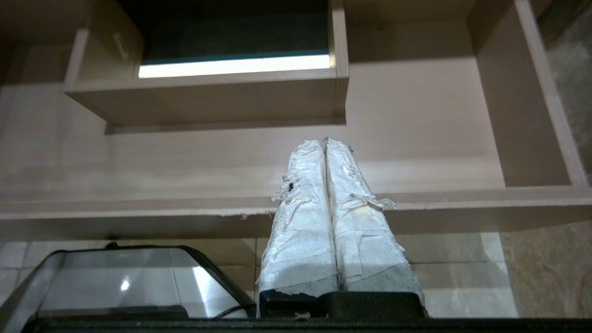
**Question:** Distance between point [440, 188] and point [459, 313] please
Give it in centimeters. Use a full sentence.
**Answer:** The estimated distance from point [459, 313] to point [440, 188] is 33.5 centimeters.

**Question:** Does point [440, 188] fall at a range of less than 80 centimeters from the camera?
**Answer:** yes

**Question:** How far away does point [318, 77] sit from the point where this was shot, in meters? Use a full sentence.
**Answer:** Point [318, 77] is at a depth of 0.390 meters.

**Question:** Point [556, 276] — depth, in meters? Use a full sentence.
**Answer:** The distance from the camera to point [556, 276] is 0.499 meters.

